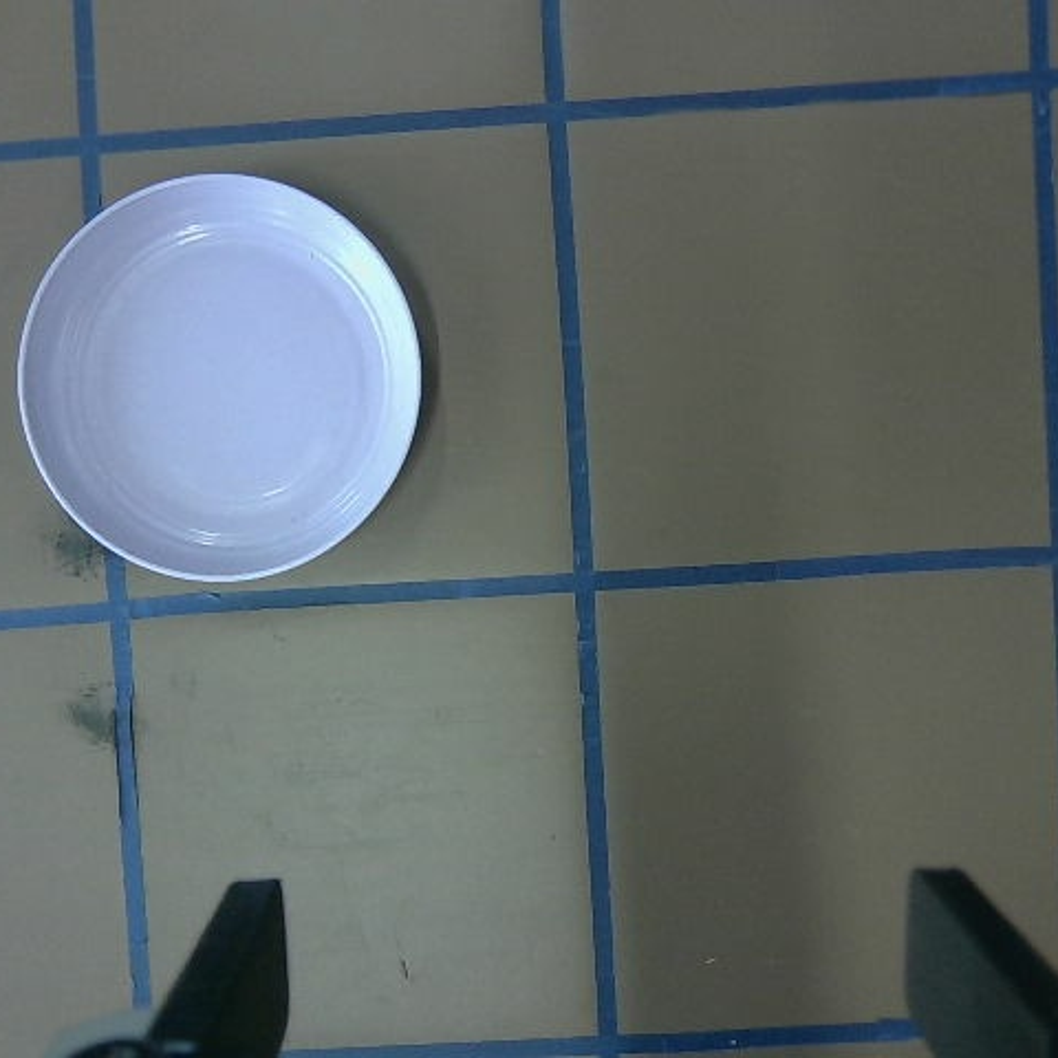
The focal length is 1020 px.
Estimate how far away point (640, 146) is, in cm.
51.7
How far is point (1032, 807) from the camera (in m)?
0.515
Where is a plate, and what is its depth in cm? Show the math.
Location: (221, 351)
Endpoints: (219, 175), (219, 580)
Size in the image = 580 - 175 = 405 px
Physical size ~ 20.0 cm
Distance = focal length * physical size / size in the image = 1020 * 20.0 / 405 = 50.4 cm
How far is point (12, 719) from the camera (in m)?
0.528
